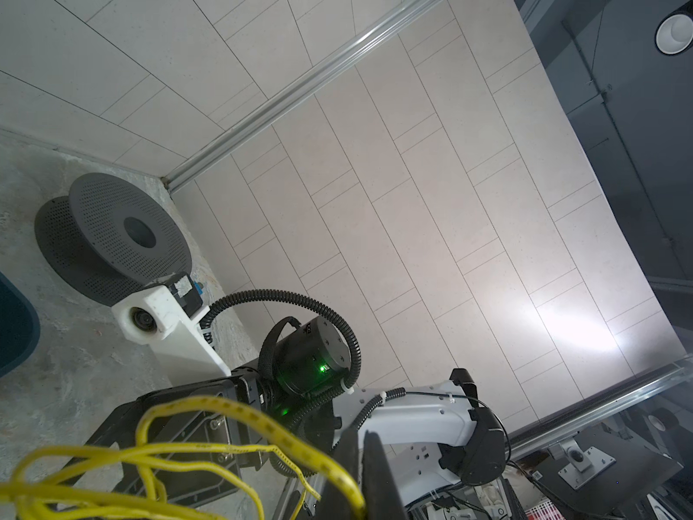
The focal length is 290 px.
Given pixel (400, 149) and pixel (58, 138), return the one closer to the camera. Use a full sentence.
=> In the depth comparison of pixel (400, 149) and pixel (58, 138), the closer one is pixel (58, 138).
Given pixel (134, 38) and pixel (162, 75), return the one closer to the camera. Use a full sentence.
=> In the depth comparison of pixel (134, 38) and pixel (162, 75), the closer one is pixel (134, 38).
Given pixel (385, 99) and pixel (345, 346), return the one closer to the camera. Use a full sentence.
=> In the depth comparison of pixel (385, 99) and pixel (345, 346), the closer one is pixel (345, 346).
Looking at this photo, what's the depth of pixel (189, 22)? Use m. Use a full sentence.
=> Seen from the camera, pixel (189, 22) lies at a depth of 0.488 m.
